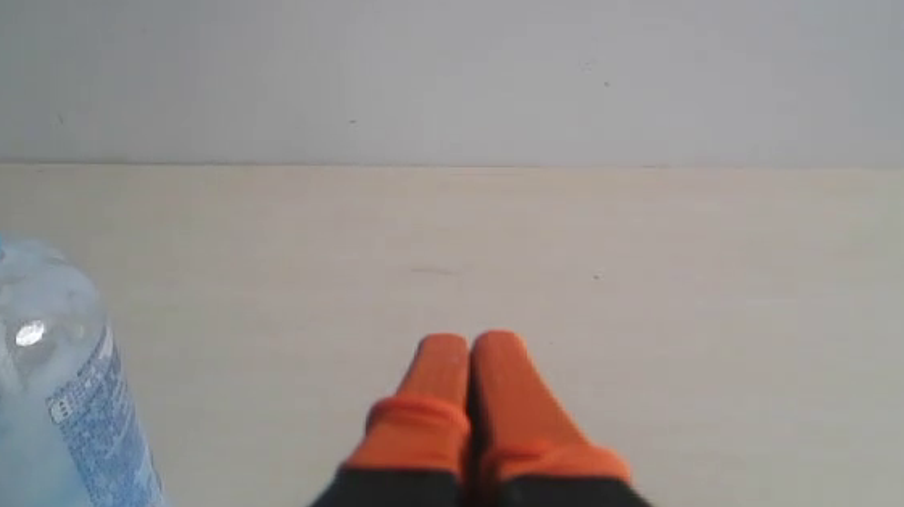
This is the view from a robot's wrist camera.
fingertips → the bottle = 26 centimetres.
